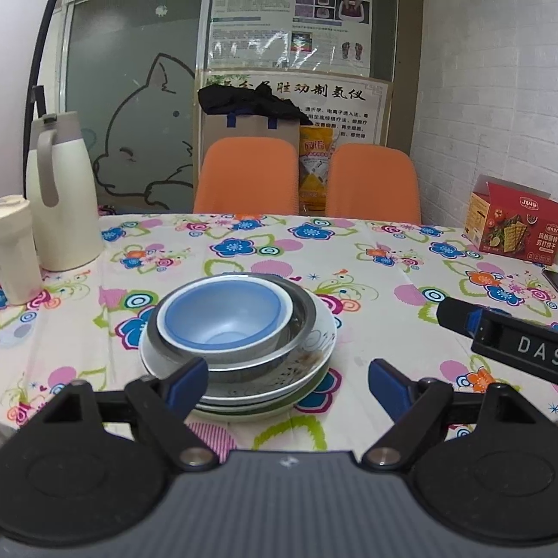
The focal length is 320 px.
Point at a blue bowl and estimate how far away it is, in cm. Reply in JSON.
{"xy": [225, 314], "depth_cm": 29.9}
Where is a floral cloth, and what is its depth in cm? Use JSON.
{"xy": [383, 277], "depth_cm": 46.5}
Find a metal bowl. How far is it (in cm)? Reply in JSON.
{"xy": [302, 320], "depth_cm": 25.2}
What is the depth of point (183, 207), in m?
1.590
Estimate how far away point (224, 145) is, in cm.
101.0
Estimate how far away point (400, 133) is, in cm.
139.9
